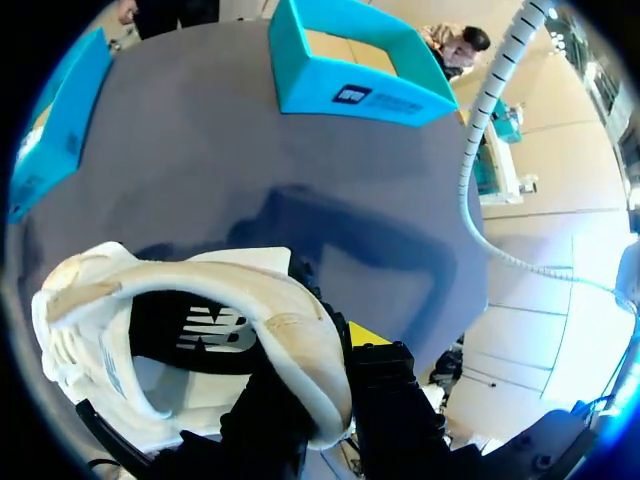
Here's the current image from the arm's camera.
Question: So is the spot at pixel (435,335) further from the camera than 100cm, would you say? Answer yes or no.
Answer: no

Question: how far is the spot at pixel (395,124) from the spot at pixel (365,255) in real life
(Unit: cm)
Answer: 32.3cm

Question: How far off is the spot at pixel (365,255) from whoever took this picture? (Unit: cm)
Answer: 38.1cm

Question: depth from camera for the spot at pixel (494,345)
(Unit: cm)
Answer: 143.7cm

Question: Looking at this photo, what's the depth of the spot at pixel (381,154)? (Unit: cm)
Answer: 40.3cm

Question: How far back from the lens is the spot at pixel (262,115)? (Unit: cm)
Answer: 29.0cm

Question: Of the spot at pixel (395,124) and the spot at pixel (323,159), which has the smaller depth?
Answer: the spot at pixel (323,159)

